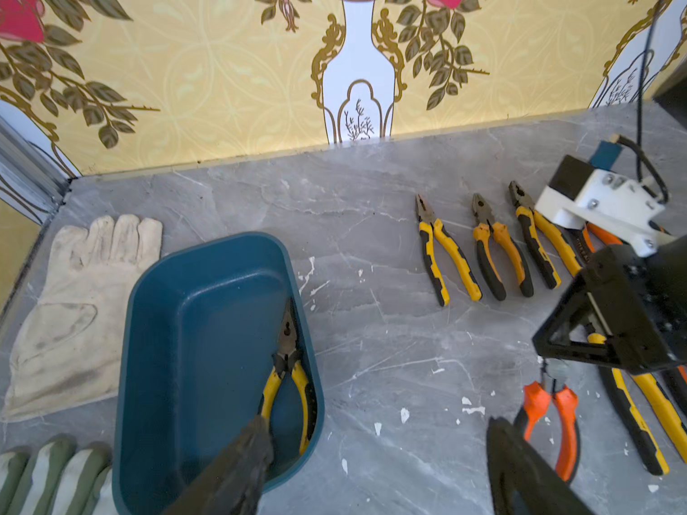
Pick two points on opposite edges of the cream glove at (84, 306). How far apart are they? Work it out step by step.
Physical span ≈ 24.1 cm
Opposite edges: (52, 412), (112, 218)
Span in pixels = sqrt((112 - 52)^2 + (412 - 218)^2) = 203 px
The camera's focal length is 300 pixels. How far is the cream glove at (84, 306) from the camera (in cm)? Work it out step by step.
Distance from the camera = focal length * physical span / span in pixels = 300 * 24.1 / 203 = 35.6 cm
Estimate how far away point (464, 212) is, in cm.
45.7
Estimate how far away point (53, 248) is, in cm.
40.6
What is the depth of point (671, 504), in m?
0.269
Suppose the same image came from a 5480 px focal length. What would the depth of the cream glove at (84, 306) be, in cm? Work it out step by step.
Distance from the camera = focal length * physical span / span in pixels = 5480 * 24.1 / 203 = 650.6 cm
